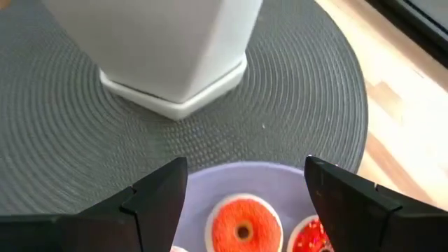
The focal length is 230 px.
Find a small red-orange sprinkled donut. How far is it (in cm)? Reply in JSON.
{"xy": [243, 227], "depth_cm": 14.2}
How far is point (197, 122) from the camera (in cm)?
19.7
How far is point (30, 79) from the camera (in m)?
0.209
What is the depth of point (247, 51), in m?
0.232
